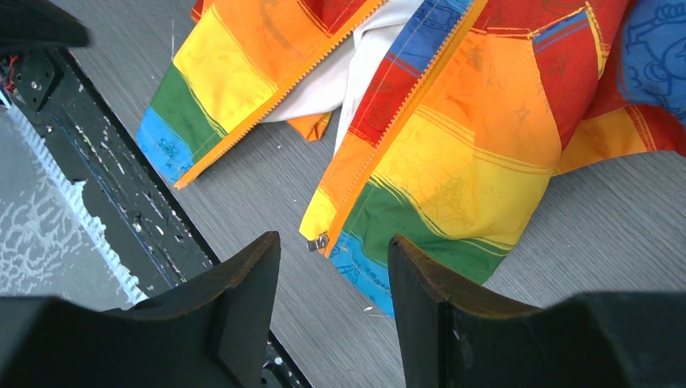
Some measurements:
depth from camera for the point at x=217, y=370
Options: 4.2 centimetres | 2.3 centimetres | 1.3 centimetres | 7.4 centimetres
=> 7.4 centimetres
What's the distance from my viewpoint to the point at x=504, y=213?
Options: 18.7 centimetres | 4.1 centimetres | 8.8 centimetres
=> 18.7 centimetres
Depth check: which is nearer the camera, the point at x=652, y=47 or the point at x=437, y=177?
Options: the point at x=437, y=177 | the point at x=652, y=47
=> the point at x=652, y=47
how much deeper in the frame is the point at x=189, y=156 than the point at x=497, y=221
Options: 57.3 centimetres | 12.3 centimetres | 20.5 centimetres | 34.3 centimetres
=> 12.3 centimetres
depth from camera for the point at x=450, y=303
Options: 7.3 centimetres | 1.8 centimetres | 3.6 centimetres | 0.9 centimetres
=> 7.3 centimetres
